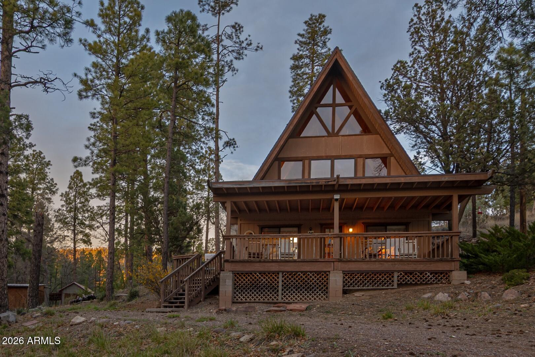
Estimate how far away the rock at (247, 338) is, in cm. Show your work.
Edge pixels: (239, 339), (254, 337)
Real size ≈ 31.2 cm
Size in the image = √((254 − 239)² + (339 − 337)²) = 15 px
Focal length ≈ 330 px
Depth = focal length × real size ÷ size in the image = 330 × 31.2 ÷ 15 = 686.4 cm
